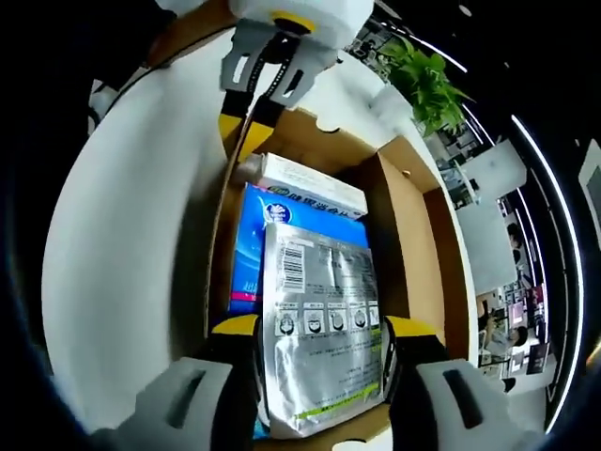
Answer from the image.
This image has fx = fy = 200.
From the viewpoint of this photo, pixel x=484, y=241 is 187.1 centimetres away.
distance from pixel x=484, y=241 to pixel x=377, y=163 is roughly 269.8 centimetres
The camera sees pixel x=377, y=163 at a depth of 22.3 centimetres.
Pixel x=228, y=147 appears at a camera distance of 16.6 centimetres.
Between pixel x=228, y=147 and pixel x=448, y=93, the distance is 62.6 centimetres.
